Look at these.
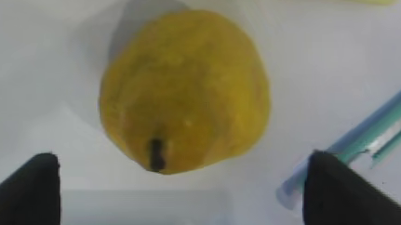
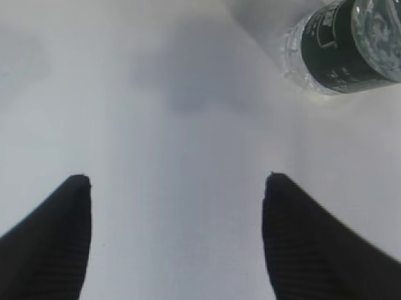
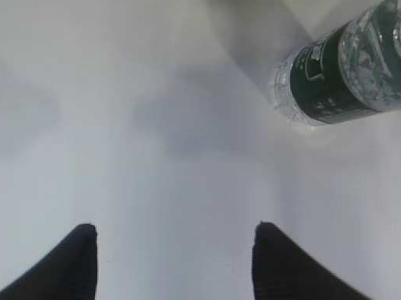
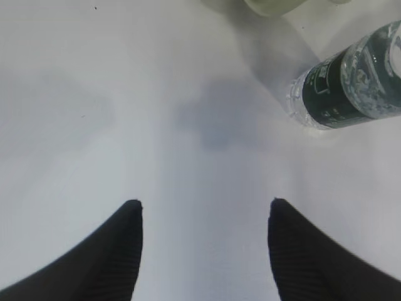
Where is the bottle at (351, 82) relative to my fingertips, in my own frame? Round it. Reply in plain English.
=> To get to the bottle at (351, 82): 9 centimeters to the right, 4 centimeters up and 10 centimeters forward.
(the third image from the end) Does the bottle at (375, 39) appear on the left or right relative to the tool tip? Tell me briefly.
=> Right for the bottle at (375, 39).
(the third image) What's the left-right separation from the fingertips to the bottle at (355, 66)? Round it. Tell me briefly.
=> Something like 9 centimeters to the right.
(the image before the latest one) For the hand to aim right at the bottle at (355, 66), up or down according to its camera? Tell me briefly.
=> Up, in the image.
